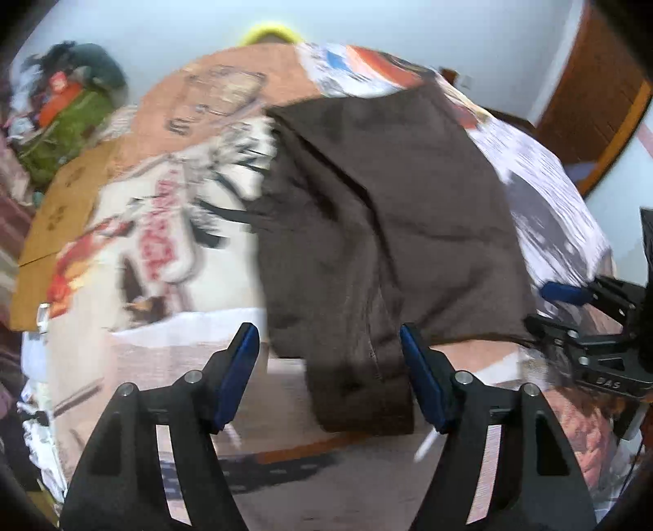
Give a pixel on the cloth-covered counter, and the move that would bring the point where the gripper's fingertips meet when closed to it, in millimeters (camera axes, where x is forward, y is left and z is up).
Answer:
[172,245], offset (53, 132, 51)

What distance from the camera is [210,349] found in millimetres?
145

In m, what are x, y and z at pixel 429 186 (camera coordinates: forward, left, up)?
(0.197, -0.087, 0.067)

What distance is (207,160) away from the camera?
0.305 meters

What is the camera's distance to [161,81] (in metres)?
0.401

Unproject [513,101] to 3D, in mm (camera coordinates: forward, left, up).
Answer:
(1276, -1494, 1307)

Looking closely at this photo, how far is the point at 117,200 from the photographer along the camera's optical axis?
0.278 m

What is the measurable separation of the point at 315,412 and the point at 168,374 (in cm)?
10.9

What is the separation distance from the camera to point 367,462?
9.4cm

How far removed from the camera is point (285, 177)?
0.695 feet

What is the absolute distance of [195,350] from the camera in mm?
145

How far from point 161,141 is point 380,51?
571mm

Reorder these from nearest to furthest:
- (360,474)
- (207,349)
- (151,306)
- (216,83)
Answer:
1. (360,474)
2. (207,349)
3. (151,306)
4. (216,83)

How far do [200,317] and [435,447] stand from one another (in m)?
0.169

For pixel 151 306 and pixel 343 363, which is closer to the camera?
pixel 343 363

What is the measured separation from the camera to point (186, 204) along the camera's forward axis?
210mm

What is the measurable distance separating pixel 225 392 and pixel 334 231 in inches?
5.10

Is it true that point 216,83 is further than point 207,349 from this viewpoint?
Yes
